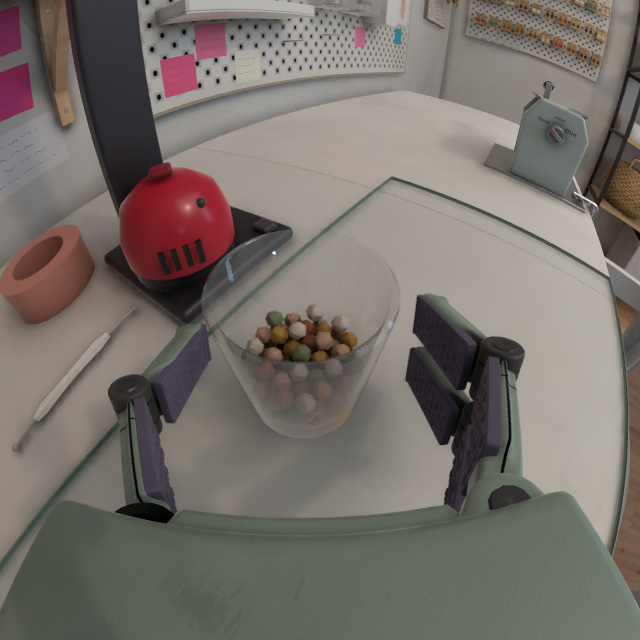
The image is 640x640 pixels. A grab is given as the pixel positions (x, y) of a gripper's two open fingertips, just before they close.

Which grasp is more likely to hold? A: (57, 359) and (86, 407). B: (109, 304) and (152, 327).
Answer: A

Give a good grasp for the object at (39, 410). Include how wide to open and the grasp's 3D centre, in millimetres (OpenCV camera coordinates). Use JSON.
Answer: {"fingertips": [[63, 367], [82, 389]], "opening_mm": 31, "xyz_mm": [-164, 39, 160]}

